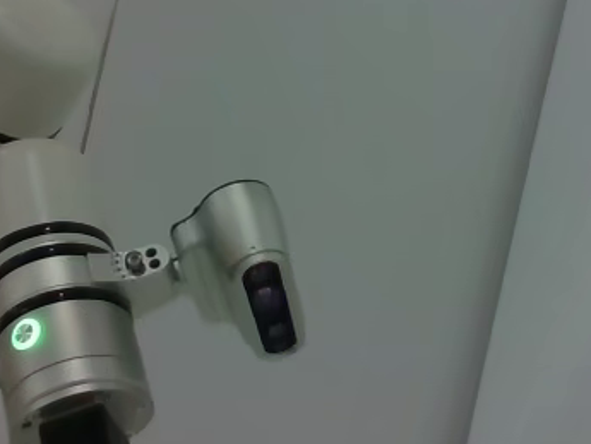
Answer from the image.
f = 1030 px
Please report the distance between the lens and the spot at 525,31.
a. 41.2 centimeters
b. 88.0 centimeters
b
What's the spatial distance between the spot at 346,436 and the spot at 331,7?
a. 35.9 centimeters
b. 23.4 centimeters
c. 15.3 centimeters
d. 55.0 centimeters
a
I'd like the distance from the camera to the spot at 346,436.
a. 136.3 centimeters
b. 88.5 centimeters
b
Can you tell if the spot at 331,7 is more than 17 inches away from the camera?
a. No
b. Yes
b
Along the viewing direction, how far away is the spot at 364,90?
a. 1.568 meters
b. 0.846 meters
b
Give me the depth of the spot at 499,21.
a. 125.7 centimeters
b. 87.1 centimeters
b
